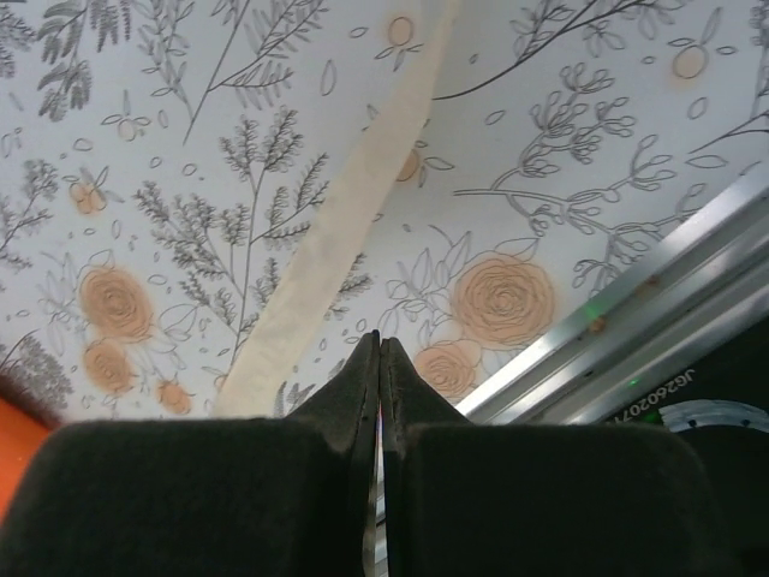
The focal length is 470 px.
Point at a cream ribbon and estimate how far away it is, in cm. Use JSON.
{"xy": [286, 327], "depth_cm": 21.1}
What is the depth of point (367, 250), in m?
0.188
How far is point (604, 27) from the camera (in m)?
0.142
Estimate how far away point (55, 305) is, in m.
0.235
